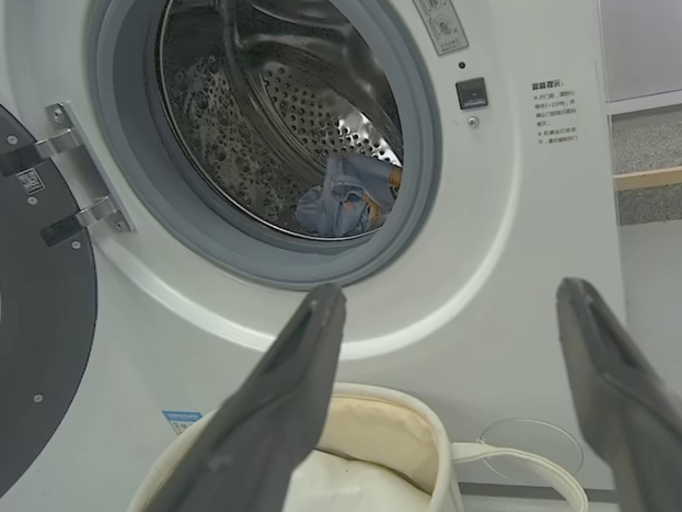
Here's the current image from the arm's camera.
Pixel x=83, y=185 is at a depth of 587 mm.
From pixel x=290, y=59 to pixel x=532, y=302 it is 553 mm.
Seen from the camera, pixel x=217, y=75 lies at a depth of 835 mm.
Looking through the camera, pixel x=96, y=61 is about 514 mm away.
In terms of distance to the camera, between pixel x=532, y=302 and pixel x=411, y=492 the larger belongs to pixel x=411, y=492.
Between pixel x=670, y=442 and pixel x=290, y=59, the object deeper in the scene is pixel x=290, y=59.
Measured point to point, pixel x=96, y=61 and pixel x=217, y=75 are 337 mm apart.
